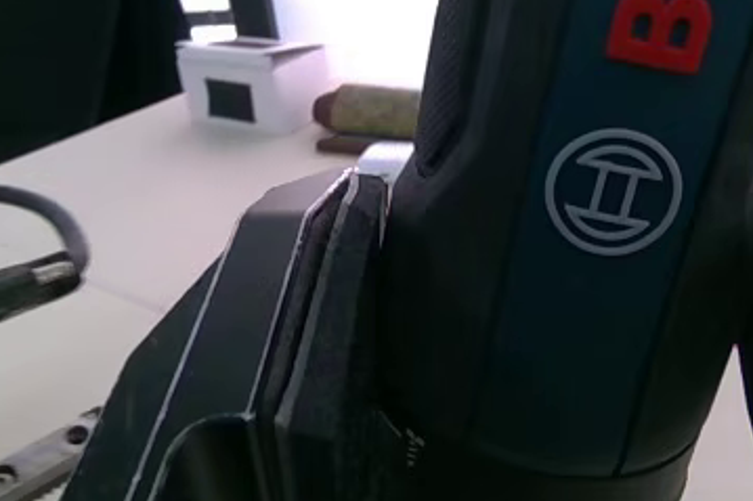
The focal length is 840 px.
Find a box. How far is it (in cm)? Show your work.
Location: (246, 82)
Opposite edges: (254, 38), (254, 128)
Apparent size = 128 - 38 = 90 px
Physical size ≈ 8.3 cm
Depth = focal length · physical size / apparent size = 840 · 8.3 / 90 = 77.5 cm
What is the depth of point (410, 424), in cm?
8.3
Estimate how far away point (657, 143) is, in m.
0.068
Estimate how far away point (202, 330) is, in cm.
6.4
